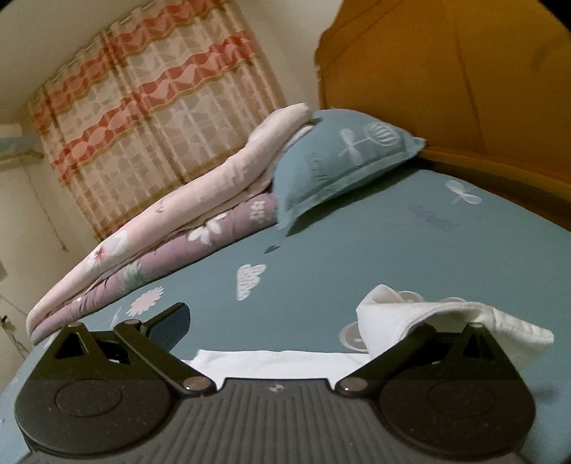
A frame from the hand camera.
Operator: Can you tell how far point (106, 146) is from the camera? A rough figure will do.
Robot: 2.00 meters.
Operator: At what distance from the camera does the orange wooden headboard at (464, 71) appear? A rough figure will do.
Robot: 0.32 meters.
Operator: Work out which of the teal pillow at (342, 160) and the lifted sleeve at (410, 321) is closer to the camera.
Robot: The lifted sleeve.
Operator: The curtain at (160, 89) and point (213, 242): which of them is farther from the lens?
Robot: The curtain at (160, 89).
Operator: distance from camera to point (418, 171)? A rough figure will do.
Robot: 0.61 meters.
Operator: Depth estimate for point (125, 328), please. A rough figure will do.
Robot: 0.08 meters.
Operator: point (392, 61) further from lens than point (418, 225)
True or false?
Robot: True.
